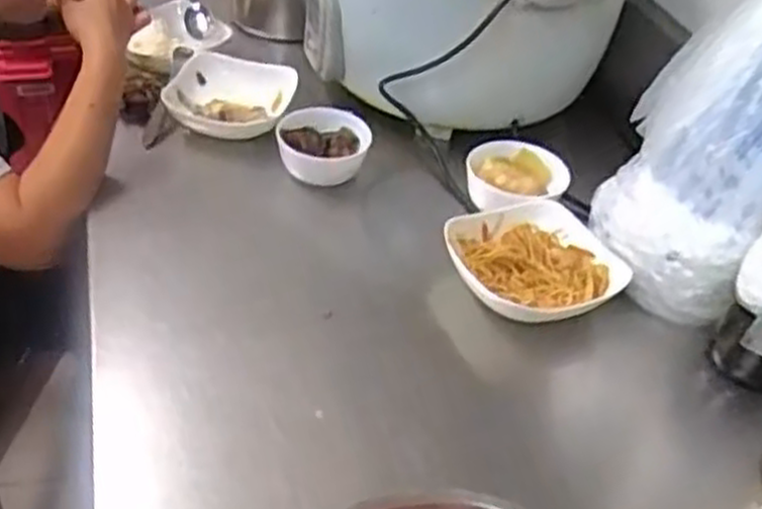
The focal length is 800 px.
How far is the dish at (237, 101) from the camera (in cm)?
102.0
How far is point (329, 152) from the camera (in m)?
0.916
